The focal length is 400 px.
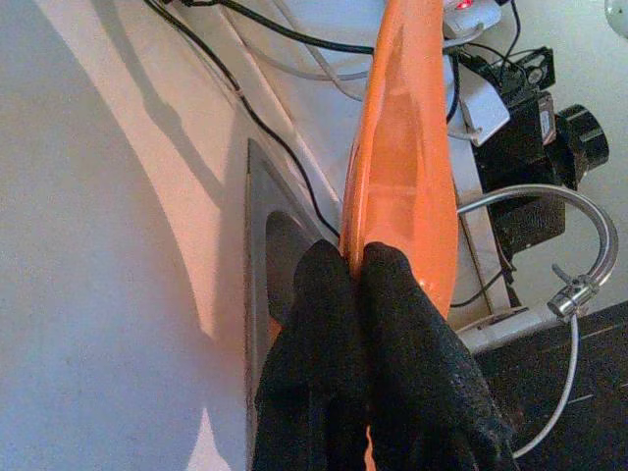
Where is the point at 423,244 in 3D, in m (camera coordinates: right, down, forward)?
(0.059, 0.003, 0.218)

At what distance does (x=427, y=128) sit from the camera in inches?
7.95

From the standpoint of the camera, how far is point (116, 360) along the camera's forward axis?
145mm

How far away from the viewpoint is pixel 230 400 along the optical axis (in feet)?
0.660

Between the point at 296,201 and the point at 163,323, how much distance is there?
330mm

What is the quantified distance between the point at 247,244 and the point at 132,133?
11.9 cm

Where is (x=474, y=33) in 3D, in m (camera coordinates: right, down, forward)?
(0.175, -0.226, 0.435)

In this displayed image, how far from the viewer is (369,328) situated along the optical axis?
0.073 metres

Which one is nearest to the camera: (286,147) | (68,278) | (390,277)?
(390,277)

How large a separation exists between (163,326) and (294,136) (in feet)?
1.266

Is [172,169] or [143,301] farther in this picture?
[172,169]

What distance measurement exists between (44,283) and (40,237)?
0.055ft

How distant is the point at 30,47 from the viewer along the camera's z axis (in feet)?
0.577

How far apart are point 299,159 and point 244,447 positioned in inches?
15.95

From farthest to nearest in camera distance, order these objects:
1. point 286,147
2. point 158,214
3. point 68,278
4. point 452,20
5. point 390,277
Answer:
point 286,147
point 452,20
point 158,214
point 68,278
point 390,277

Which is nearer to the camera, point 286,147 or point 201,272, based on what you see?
point 201,272

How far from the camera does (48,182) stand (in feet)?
0.498

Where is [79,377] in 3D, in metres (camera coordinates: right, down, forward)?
(-0.076, 0.045, 0.129)

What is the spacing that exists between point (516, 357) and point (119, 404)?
2.261ft

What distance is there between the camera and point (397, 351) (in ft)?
0.210

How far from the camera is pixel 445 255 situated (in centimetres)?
23.7

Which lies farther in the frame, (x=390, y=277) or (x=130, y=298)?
(x=130, y=298)

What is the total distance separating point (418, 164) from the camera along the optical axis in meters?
0.203
